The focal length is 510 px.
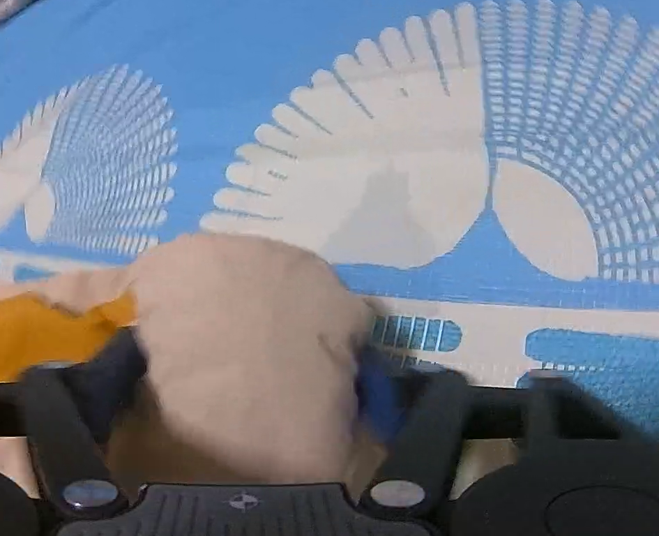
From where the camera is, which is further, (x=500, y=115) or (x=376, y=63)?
(x=376, y=63)

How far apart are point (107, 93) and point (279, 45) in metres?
0.149

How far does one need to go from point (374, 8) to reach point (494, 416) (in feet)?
0.800

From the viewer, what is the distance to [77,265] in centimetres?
27.3

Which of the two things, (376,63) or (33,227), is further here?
(33,227)

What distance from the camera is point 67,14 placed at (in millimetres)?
465

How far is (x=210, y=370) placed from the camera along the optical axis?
0.381 feet

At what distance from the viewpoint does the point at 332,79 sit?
254 millimetres

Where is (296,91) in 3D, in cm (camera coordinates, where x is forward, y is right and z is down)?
(26.2, -1.5, -9.1)

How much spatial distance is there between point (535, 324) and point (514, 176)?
0.197ft

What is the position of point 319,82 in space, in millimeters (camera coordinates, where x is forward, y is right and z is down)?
(257, -4, -93)

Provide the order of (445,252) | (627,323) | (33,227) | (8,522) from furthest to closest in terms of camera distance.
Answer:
(33,227) > (445,252) > (627,323) > (8,522)

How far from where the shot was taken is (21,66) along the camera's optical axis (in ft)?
1.504

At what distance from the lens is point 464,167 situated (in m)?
0.201

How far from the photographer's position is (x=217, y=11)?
33.1 centimetres

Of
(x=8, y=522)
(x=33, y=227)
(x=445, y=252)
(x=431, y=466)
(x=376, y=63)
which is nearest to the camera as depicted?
(x=8, y=522)

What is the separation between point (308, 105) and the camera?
25.2cm

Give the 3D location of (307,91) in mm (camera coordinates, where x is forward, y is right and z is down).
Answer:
(257, -10, -89)

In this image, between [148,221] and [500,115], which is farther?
[148,221]

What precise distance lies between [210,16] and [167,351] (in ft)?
0.951

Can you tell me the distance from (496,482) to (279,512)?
0.093ft

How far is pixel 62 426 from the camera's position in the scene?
2.76 inches

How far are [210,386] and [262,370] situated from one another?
0.48 inches
